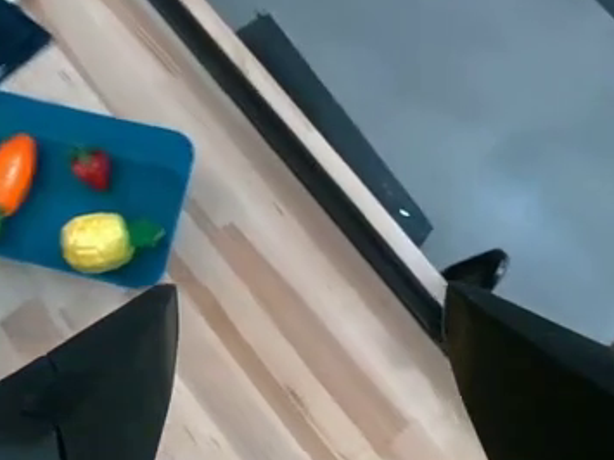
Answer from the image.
Q: Let me check the distance from the surface at (296, 6) to the surface at (35, 151).
(1) 120 cm
(2) 71 cm
A: 1
Q: how far the surface at (386, 31) from the surface at (578, 246)
(1) 75 cm
(2) 52 cm
(3) 108 cm
A: 1
Q: What's the distance from my viewpoint to the surface at (384, 457)?
(1) 47 cm
(2) 22 cm
(3) 32 cm
A: 1
Q: distance from the surface at (428, 211) to the surface at (575, 187)?
(1) 21 cm
(2) 152 cm
(3) 41 cm
(4) 79 cm
A: 3
Q: between the surface at (35, 151) and the surface at (578, 246) which is further from camera
(1) the surface at (35, 151)
(2) the surface at (578, 246)
A: 2
Q: How far from the camera would you say the surface at (296, 6) is?
(1) 99 cm
(2) 151 cm
A: 2
